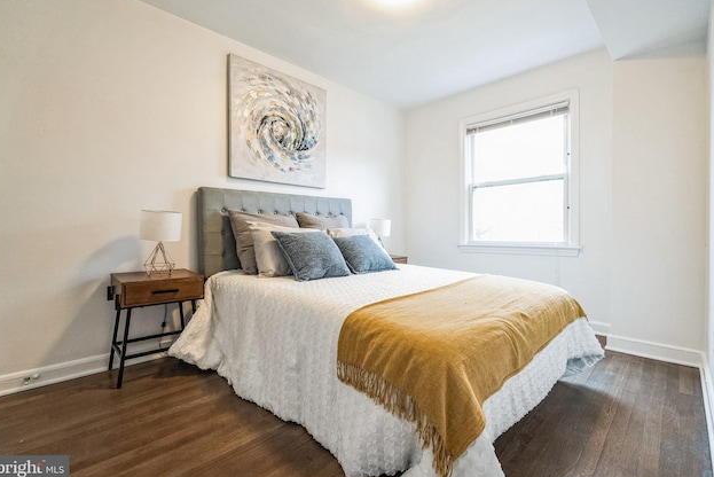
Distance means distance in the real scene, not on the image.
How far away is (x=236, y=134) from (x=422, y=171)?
244cm

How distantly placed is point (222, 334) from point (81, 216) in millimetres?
1214

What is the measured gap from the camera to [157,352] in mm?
2438

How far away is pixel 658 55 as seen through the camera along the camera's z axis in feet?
8.17

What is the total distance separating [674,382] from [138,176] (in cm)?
392

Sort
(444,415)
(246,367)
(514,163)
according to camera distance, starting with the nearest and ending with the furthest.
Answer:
(444,415)
(246,367)
(514,163)

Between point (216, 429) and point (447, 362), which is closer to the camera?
point (447, 362)

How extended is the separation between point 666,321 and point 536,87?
7.83ft

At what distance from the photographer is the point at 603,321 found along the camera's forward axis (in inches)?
117

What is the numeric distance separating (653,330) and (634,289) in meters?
0.33

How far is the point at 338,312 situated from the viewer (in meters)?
1.46

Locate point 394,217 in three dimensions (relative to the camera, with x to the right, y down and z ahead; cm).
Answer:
(52, -29, 441)

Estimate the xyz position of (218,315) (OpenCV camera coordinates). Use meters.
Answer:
(-0.99, 0.55, 2.31)

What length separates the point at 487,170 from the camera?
12.3 feet

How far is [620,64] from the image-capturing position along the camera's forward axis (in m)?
2.63

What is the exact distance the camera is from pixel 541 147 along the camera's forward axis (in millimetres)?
3341

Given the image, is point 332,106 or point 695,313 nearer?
point 695,313

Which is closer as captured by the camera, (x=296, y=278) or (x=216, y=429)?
(x=216, y=429)

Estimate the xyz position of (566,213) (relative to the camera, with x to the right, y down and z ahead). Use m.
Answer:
(2.06, -0.24, 3.17)

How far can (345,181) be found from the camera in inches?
147

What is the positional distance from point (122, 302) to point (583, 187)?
382cm

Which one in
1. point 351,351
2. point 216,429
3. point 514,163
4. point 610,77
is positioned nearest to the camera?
point 351,351

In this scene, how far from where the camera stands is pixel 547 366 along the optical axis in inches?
65.9
